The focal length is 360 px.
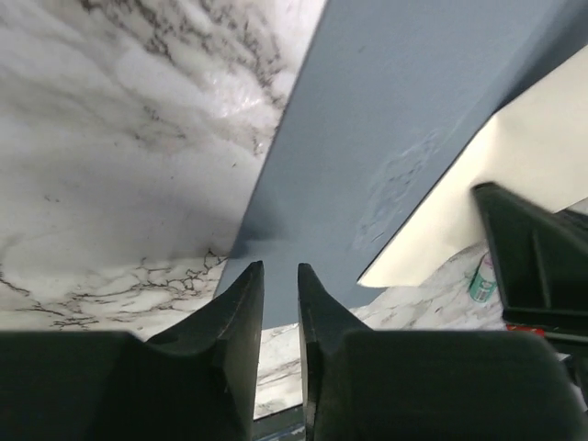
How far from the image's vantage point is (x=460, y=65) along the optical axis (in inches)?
5.45

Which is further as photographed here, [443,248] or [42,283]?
[443,248]

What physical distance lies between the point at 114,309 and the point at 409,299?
0.232 meters

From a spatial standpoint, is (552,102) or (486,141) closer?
(552,102)

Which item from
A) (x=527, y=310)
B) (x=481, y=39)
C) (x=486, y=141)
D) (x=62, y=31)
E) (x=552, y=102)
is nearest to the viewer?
(x=62, y=31)

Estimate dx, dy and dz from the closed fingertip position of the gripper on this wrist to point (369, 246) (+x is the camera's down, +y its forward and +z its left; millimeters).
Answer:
(-6, 57, -48)

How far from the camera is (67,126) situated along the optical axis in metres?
0.089

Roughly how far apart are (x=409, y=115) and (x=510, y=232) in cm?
10.5

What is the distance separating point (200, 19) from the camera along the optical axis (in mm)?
86

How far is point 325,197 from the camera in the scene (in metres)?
0.156

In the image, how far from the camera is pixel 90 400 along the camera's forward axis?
0.032 meters

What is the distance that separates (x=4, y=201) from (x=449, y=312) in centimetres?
40.6

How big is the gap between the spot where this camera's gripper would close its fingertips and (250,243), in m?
0.018

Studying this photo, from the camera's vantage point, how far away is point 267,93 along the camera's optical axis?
0.108 meters

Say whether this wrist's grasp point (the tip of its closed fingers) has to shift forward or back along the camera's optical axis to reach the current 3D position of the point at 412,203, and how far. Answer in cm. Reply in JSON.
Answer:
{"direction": "forward", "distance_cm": 4.5}

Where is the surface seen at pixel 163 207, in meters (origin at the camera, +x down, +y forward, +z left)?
(-0.006, 0.119, 0.045)

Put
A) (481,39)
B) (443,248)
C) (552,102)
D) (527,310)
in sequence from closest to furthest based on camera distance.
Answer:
(481,39)
(552,102)
(527,310)
(443,248)

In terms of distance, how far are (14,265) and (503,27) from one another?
188 millimetres

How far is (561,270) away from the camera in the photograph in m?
0.195

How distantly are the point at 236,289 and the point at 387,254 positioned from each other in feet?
0.436

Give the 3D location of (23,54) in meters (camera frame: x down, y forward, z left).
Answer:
(-0.036, 0.075, 0.058)

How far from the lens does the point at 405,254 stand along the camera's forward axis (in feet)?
0.763

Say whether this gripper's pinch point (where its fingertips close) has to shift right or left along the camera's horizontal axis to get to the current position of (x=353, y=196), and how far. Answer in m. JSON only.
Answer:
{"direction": "right", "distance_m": 0.032}

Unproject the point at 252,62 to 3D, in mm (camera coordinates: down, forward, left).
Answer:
(-45, 99, 12)

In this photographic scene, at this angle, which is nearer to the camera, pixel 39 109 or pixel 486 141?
pixel 39 109

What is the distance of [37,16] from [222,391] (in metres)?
0.084

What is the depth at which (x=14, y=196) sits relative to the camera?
0.310 feet
